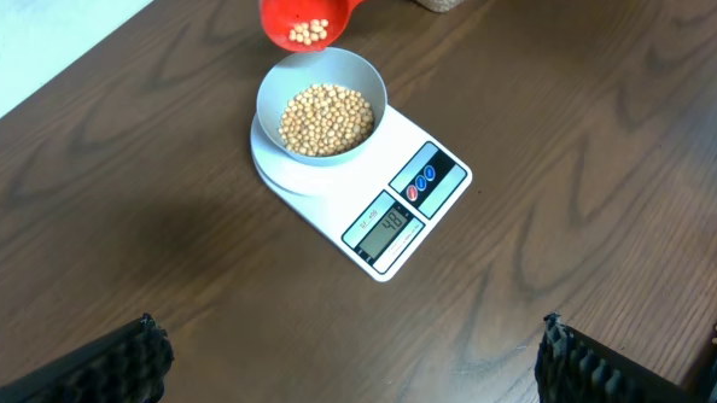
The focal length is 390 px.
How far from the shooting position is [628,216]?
0.412 m

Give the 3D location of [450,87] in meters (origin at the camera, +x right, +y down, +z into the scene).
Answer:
(0.110, -0.135, 0.469)

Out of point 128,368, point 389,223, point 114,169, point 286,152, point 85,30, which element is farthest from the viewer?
point 85,30

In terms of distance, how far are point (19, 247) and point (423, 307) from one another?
42.5 centimetres

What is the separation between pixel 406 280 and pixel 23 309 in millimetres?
385

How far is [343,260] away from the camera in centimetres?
39.8

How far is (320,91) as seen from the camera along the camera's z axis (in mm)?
413

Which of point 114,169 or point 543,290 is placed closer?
point 543,290

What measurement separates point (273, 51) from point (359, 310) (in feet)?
1.085

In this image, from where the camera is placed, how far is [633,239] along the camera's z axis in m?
0.404

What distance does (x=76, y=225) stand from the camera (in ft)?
1.356

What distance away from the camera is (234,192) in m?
0.424

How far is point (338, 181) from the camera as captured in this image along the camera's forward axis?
394mm

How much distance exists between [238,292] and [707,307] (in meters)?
0.461

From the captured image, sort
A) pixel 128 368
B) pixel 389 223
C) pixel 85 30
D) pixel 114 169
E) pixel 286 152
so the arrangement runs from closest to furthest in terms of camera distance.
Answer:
pixel 128 368 → pixel 286 152 → pixel 389 223 → pixel 114 169 → pixel 85 30

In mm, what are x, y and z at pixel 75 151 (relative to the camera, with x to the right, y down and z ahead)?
(-325, -57, 443)

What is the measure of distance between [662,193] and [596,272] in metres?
0.121

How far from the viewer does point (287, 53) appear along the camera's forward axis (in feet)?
1.600

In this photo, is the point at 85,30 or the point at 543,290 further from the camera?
the point at 85,30

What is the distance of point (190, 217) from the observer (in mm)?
415

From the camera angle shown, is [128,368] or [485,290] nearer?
[128,368]

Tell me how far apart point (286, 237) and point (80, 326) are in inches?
8.63

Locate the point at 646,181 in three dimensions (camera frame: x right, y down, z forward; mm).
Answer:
(313, -22, 426)
